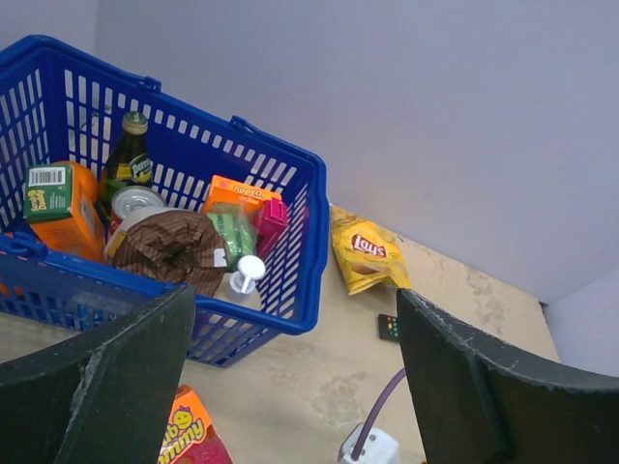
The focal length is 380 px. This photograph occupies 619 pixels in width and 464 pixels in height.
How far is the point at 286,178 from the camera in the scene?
1.871 feet

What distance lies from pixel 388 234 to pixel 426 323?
29.24 inches

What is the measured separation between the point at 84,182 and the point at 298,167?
29.0 cm

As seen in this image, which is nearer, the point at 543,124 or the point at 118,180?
the point at 118,180

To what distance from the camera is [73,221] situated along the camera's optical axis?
426 millimetres

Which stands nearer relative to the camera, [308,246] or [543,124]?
[308,246]

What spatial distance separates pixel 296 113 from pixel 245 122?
0.659 feet

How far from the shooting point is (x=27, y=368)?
7.2 cm

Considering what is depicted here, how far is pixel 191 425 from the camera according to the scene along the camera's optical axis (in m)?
0.418

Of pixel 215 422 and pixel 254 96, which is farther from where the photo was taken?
pixel 254 96

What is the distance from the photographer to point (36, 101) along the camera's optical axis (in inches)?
18.19

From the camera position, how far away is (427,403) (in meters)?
0.109

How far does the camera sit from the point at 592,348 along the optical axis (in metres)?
0.868

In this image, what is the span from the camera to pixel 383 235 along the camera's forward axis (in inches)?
32.47

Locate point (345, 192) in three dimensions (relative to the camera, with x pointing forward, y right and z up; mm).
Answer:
(817, 65, 91)

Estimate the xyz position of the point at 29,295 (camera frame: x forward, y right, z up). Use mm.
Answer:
(386, -296, -62)

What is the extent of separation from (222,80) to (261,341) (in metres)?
0.476
